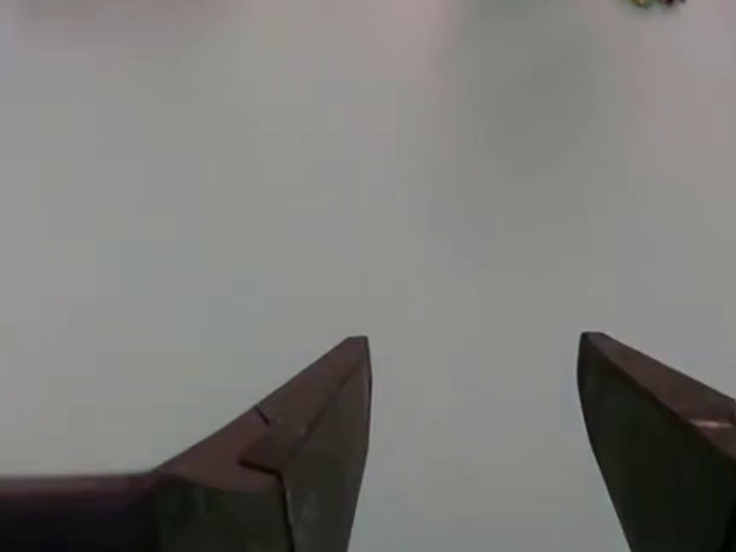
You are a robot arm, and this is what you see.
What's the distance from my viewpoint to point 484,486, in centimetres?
16.2 centimetres.
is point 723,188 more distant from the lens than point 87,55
No.
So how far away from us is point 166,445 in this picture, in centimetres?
16.9 centimetres.
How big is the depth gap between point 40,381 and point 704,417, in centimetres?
11.5 centimetres.
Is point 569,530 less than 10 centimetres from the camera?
No.
